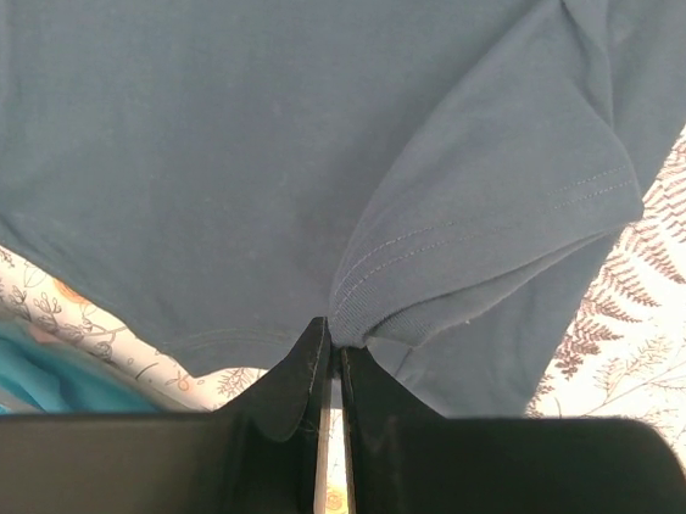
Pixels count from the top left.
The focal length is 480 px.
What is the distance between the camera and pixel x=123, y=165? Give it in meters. 0.286 m
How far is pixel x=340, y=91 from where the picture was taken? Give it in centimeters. 25.1 cm
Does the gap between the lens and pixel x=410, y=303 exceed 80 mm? yes
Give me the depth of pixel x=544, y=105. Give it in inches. 8.5 in
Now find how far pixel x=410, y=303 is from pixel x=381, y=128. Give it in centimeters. 13.8 cm
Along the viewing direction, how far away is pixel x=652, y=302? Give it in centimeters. 26.0 cm
